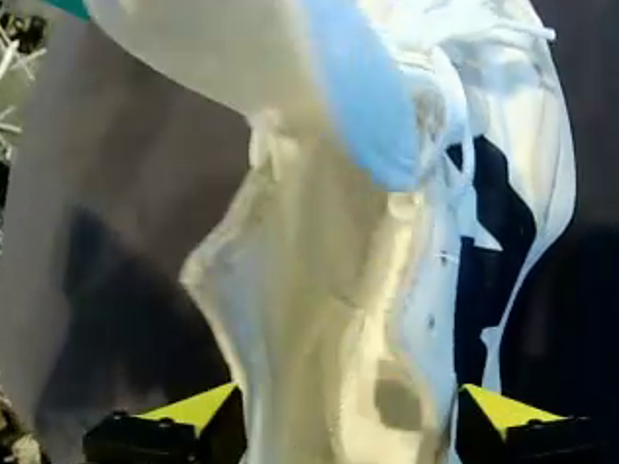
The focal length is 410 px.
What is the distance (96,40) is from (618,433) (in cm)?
65.0

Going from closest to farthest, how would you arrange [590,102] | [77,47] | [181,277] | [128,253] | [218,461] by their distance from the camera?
[218,461] < [590,102] < [181,277] < [128,253] < [77,47]

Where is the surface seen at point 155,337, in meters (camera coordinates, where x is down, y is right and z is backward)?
(0.082, -0.123, -0.304)

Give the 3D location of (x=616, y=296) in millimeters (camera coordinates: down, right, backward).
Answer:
(28, 131, -141)

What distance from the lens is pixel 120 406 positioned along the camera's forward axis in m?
0.330

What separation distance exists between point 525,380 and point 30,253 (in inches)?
24.35

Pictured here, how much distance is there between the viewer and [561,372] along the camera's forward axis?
0.150m

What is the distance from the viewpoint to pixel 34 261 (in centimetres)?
49.2

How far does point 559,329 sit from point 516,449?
4.49 inches

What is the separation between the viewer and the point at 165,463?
6.9cm

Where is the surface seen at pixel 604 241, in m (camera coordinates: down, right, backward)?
(0.004, 0.127, -0.146)

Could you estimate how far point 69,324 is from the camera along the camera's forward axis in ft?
1.323

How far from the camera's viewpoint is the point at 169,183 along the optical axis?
0.312 meters

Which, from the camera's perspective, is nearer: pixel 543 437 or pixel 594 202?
pixel 543 437

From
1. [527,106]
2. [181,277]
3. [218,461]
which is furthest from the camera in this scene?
[181,277]

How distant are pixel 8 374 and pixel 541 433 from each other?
80.4 centimetres

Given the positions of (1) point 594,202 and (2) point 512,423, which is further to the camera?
(1) point 594,202

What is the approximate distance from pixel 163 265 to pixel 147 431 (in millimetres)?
239

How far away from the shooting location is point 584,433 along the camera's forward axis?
6.3 centimetres

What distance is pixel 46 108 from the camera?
0.552m

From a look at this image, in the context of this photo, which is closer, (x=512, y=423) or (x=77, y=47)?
(x=512, y=423)

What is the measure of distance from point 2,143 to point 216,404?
11.526 feet

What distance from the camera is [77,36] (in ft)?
1.721
